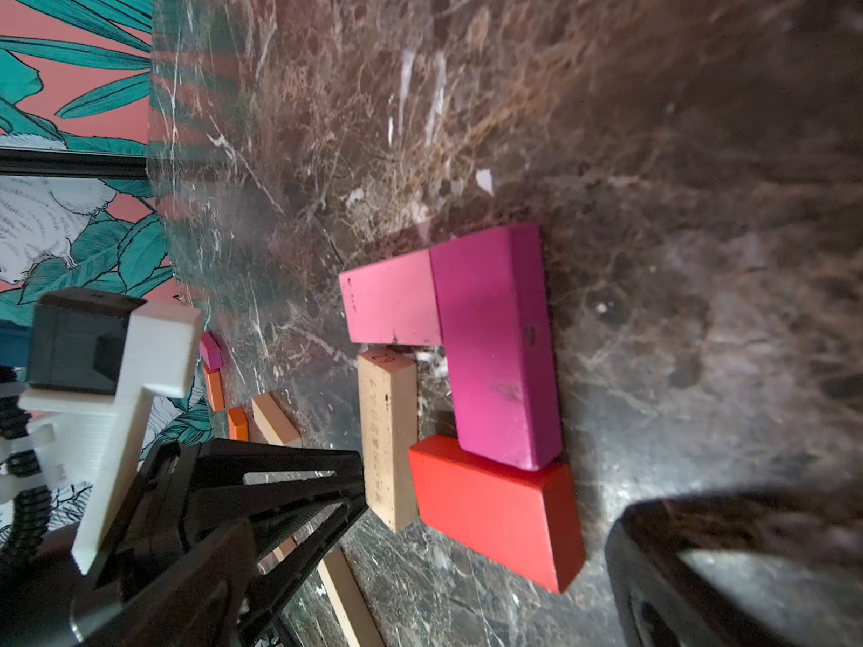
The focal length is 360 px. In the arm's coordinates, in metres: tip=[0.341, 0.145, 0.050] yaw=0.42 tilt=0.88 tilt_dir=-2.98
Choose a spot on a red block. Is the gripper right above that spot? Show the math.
Red block: pixel (508, 510)
Where the gripper would land: (488, 497)
Offset right in the picture ≈ 0.008 m
Offset up in the picture ≈ 0.000 m
Picture right, in the arm's axes = (cos(yaw), sin(yaw)) = (cos(0.42), sin(0.42)) = (0.913, 0.408)
Picture up, in the arm's axes = (-sin(yaw), cos(yaw)) = (-0.408, 0.913)
Move = offset right × picture right + offset up × picture up = 0.008 × (0.913, 0.408) + 0.000 × (-0.408, 0.913) = (0.007, 0.003) m
Goal = tip + move = (0.341, 0.145) + (0.007, 0.003) = (0.348, 0.148) m
Length of the move = √(0.007² + 0.003²) = 0.008 m
Lined up (within 0.02 m)? 0.008 < 0.02, so yes
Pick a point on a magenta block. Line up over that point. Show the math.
Magenta block: pixel (490, 277)
Where the gripper would land: (488, 497)
Offset right in the picture ≈ -0.001 m
Offset up in the picture ≈ 0.062 m
Picture right, in the arm's axes = (cos(yaw), sin(yaw)) = (cos(0.42), sin(0.42)) = (0.913, 0.408)
Picture up, in the arm's axes = (-sin(yaw), cos(yaw)) = (-0.408, 0.913)
Move = offset right × picture right + offset up × picture up = -0.001 × (0.913, 0.408) + 0.062 × (-0.408, 0.913) = (-0.026, 0.056) m
Goal = tip + move = (0.341, 0.145) + (-0.026, 0.056) = (0.315, 0.201) m
Length of the move = √((-0.026)² + 0.056²) = 0.062 m
Lined up to begin with (within 0.02 m)? 0.062 ≥ 0.02, so no
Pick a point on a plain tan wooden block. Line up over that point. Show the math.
Plain tan wooden block: pixel (385, 369)
Where the gripper would land: (488, 497)
Offset right in the picture ≈ -0.053 m
Offset up in the picture ≈ 0.023 m
Picture right, in the arm's axes = (cos(yaw), sin(yaw)) = (cos(0.42), sin(0.42)) = (0.913, 0.408)
Picture up, in the arm's axes = (-sin(yaw), cos(yaw)) = (-0.408, 0.913)
Move = offset right × picture right + offset up × picture up = -0.053 × (0.913, 0.408) + 0.023 × (-0.408, 0.913) = (-0.058, -0.001) m
Goal = tip + move = (0.341, 0.145) + (-0.058, -0.001) = (0.283, 0.144) m
Length of the move = √((-0.058)² + (-0.001)²) = 0.058 m
Lined up to begin with (within 0.02 m)? 0.058 ≥ 0.02, so no
